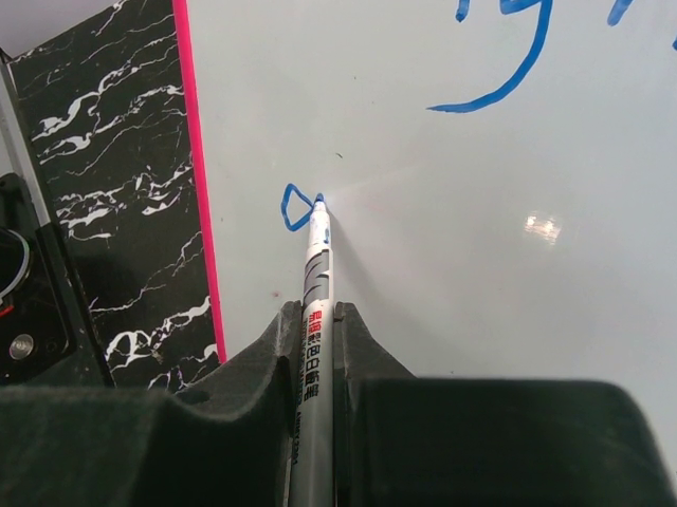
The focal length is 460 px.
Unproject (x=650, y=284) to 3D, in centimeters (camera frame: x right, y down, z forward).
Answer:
(10.7, 1.1, 15.5)

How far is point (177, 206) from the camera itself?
389mm

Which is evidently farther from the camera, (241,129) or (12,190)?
(12,190)

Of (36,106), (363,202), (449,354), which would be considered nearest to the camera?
(363,202)

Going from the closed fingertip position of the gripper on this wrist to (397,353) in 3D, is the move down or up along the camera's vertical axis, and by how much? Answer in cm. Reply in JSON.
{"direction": "down", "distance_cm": 3.0}

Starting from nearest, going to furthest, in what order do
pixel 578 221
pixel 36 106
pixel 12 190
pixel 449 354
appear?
1. pixel 578 221
2. pixel 449 354
3. pixel 12 190
4. pixel 36 106

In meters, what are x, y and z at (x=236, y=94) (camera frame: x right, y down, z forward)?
(-0.039, -0.061, 0.178)

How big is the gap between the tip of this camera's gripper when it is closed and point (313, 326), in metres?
0.03

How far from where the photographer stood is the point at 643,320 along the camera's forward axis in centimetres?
16.3

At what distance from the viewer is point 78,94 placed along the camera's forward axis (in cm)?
46.3

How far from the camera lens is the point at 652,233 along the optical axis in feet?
0.47

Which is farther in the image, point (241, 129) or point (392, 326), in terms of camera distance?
point (392, 326)

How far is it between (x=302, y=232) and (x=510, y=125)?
0.318 feet

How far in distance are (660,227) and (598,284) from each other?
30mm

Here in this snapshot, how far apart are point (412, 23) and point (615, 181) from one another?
3.11 inches

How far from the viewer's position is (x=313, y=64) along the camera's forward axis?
15.9 cm

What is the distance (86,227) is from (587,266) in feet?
1.27

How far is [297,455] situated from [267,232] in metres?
0.14

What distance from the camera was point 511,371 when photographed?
205mm

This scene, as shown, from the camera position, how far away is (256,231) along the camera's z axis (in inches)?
8.41

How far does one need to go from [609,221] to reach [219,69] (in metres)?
0.15

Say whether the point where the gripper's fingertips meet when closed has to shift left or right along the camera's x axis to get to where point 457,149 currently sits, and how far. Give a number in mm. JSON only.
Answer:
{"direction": "right", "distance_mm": 47}

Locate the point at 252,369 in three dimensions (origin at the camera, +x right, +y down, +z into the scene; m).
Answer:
(-0.017, 0.022, 0.088)

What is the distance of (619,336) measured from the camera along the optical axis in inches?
6.77

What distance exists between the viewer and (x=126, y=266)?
37.5cm

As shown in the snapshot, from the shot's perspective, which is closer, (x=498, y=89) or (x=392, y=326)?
(x=498, y=89)

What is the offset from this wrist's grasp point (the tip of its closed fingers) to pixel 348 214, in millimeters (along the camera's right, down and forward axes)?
(10, -35, 41)
